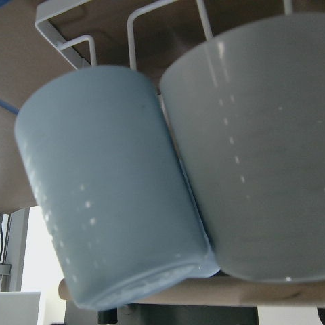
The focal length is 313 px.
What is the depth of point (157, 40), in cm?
22.7
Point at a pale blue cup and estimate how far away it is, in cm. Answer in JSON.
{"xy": [109, 182], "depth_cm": 12.2}
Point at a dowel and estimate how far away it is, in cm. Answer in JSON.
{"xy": [258, 292], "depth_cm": 14.2}
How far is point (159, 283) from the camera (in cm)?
13.1
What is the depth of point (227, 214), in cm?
11.1
